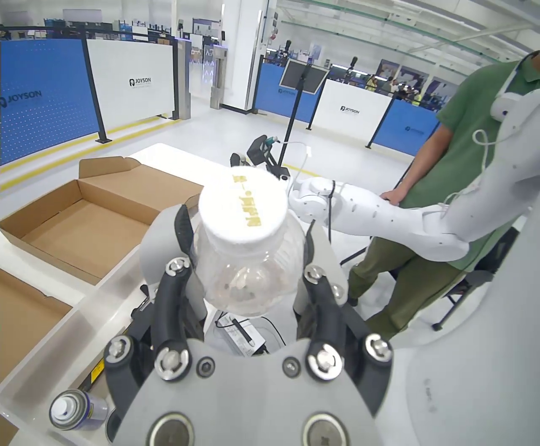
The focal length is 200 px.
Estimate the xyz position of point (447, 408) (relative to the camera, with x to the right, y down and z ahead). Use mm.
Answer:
(219, 208, 200)

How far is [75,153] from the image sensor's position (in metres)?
2.148

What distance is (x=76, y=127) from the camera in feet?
6.968

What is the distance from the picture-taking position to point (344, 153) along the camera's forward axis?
3.954 m

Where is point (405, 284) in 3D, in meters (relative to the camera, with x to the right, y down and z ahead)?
(0.680, 0.268, 0.890)

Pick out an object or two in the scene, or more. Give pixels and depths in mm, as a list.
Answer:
- cap (243, 210): 86 mm
- spray can (78, 409): 203 mm

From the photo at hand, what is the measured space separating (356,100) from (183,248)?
520.8 cm

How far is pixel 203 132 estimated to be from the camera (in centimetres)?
335.7

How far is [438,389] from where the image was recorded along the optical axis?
22.1cm

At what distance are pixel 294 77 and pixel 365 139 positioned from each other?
3.207m

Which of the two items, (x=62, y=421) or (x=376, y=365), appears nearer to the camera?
(x=376, y=365)

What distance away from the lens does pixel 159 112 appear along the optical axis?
3.230 metres

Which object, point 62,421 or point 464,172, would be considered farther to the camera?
point 464,172

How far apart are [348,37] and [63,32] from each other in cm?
520.1

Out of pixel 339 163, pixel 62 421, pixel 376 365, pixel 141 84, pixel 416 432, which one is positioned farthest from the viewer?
pixel 339 163

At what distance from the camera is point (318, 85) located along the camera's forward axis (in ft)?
6.870

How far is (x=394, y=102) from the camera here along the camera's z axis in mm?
3906

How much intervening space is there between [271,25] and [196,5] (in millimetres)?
1615
